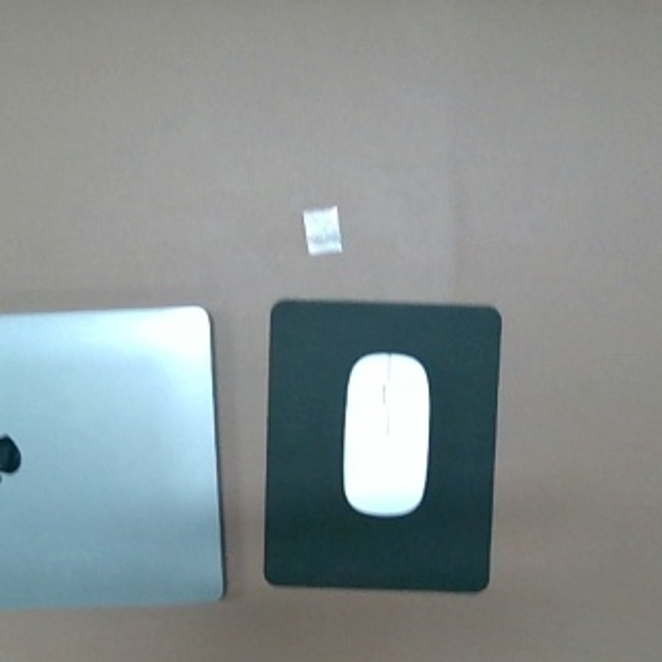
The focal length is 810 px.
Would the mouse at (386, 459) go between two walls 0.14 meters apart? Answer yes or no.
yes
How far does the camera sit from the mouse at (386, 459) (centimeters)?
The mouse at (386, 459) sits about 57.0 centimeters away.
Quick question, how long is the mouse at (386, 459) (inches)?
I'd put the mouse at (386, 459) at 4.6 inches.
